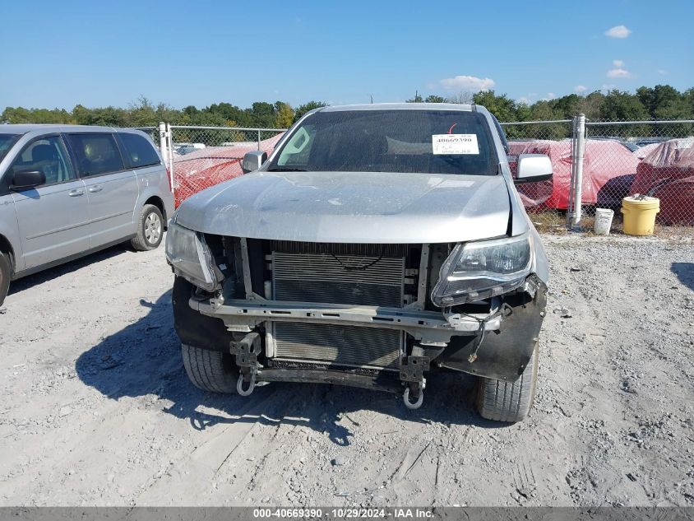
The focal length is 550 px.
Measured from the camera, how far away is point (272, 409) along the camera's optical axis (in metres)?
3.60

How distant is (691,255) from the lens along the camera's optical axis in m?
7.73

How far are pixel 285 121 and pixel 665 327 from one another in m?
42.8

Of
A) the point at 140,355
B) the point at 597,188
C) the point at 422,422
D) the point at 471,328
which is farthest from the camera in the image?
the point at 597,188

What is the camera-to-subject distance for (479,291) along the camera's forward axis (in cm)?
261

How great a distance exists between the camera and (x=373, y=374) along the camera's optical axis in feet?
9.80

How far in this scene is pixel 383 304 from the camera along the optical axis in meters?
2.90

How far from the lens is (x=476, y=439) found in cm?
326

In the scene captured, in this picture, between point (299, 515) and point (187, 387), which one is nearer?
point (299, 515)

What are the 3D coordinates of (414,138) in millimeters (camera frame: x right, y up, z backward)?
(494, 897, -4054)

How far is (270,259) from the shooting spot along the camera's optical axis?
9.84ft

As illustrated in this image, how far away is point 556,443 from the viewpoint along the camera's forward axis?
321 cm

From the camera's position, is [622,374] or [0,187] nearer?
[622,374]

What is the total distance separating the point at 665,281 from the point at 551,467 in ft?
14.5

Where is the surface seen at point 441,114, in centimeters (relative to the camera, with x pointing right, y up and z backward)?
(73, 113, -427)

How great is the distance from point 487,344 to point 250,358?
126 centimetres

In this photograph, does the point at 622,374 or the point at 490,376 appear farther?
the point at 622,374

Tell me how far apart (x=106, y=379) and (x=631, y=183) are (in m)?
9.84

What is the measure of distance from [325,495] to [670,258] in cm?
675

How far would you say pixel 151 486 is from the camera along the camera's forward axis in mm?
2864

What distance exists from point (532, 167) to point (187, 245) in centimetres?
253

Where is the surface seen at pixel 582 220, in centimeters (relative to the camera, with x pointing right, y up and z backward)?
(439, 75, -1023)

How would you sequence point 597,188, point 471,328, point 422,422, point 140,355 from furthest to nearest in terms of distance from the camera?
point 597,188 > point 140,355 > point 422,422 > point 471,328
